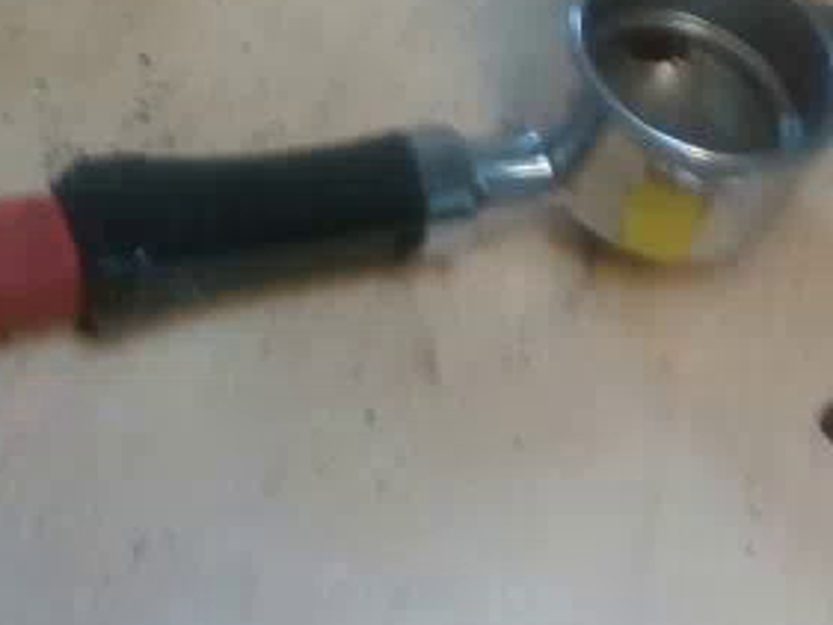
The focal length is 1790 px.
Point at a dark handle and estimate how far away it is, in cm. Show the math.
Pixel: (167, 229)
Endpoints: (79, 248), (417, 168)
Size in pixels = √((417 - 79)² + (248 - 168)²) = 347 px
Real size ≈ 7.0 cm
Distance = focal length · real size / size in pixels = 1790 · 7.0 / 347 = 36.1 cm
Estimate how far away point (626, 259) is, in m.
0.381
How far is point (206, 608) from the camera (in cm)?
33.4
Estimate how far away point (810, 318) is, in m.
0.379
